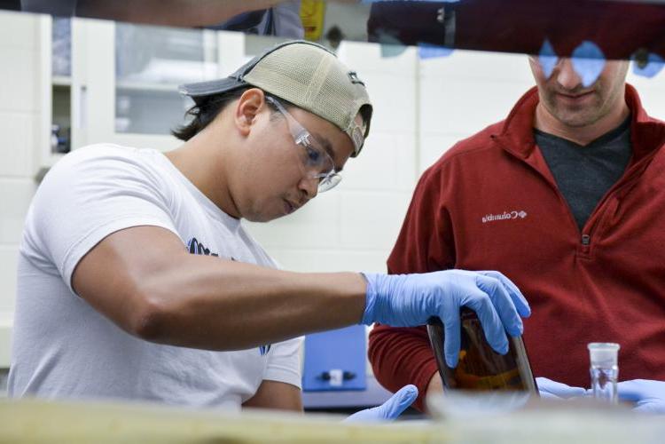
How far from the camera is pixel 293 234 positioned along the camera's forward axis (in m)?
3.46

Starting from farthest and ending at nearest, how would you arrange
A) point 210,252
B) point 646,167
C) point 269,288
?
point 646,167, point 210,252, point 269,288

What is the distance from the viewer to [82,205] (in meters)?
1.11

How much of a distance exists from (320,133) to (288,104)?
0.28 feet

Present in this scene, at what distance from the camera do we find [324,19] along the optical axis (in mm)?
770

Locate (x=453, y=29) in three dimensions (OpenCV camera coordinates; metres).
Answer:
(0.12, -0.19, 0.77)

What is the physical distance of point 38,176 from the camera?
125 inches

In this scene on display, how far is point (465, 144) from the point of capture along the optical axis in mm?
1860

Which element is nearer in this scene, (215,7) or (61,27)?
(215,7)

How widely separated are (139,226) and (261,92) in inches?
20.4

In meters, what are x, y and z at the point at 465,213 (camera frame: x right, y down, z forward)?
(0.30, -0.02, 1.75)

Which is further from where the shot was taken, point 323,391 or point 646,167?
point 323,391

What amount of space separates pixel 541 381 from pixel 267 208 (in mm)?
613

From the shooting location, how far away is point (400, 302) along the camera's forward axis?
114cm

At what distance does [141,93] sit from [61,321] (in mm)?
2080

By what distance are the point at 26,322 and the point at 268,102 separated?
60 cm

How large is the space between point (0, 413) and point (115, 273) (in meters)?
0.60

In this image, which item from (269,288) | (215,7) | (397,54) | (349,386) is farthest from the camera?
(349,386)

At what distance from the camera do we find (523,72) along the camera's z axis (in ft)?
12.4

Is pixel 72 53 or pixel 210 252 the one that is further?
pixel 72 53

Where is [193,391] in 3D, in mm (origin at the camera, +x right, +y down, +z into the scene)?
(-237, 288, 1314)

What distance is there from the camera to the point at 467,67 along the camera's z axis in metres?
3.68

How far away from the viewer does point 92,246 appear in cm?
105
